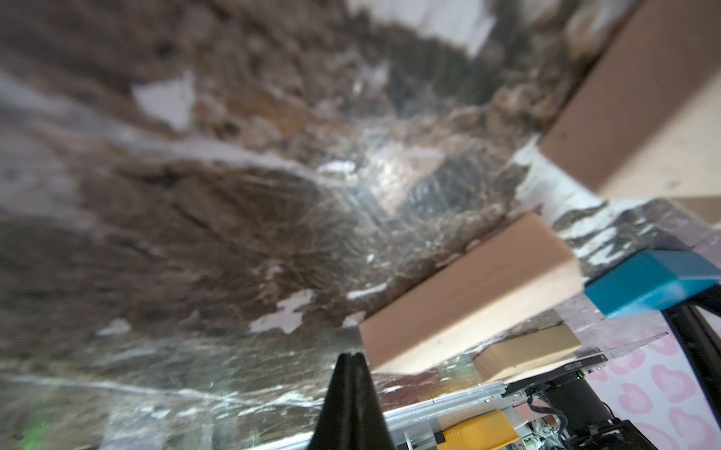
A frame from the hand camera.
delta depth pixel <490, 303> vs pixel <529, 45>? about 0.027 m
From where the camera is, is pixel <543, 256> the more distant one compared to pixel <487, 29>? yes
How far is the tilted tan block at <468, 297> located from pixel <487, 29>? about 0.054 m
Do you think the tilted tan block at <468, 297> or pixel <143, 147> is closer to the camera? pixel <143, 147>
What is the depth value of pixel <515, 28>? about 0.033 m
